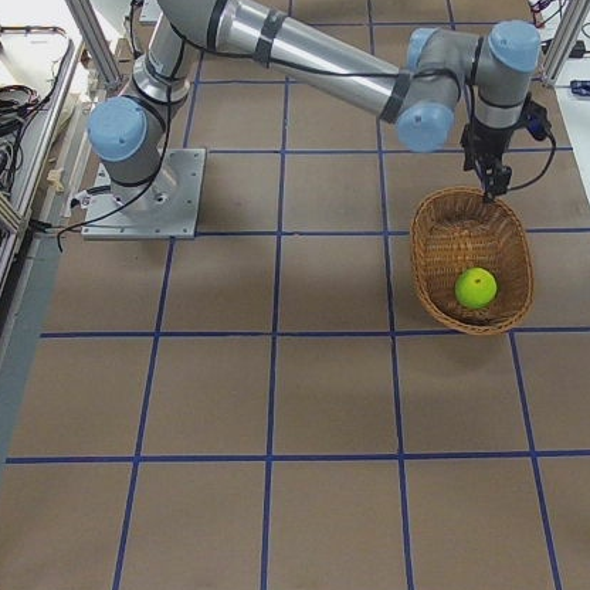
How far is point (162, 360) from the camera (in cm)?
103.8
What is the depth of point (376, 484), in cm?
92.6
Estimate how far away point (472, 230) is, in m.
1.16
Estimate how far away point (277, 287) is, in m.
1.12
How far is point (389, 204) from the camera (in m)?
1.22
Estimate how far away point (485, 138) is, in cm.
89.9
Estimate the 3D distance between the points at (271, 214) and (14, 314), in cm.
133.2
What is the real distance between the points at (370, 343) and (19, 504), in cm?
68.8
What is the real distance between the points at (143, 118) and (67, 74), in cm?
168.3
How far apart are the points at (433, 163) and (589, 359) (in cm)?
55.9
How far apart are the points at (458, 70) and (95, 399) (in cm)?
87.1
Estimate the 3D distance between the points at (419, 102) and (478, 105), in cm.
18.0
